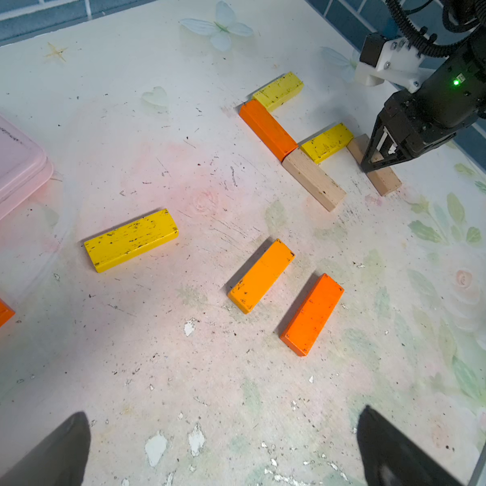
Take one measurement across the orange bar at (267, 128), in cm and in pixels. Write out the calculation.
Physical span ≈ 8.6 cm
Edge pixels: (245, 103), (289, 153)
Span in the image = √((289 - 245)² + (153 - 103)²) = 67 px
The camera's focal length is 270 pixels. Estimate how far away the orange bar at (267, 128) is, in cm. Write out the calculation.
Depth = focal length × physical span / span in the image = 270 × 8.6 / 67 = 34.7 cm
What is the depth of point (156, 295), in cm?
27.4
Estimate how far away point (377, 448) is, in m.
0.079
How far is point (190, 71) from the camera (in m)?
0.383
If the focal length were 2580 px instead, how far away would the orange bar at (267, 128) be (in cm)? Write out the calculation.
Depth = focal length × physical span / span in the image = 2580 × 8.6 / 67 = 331.2 cm
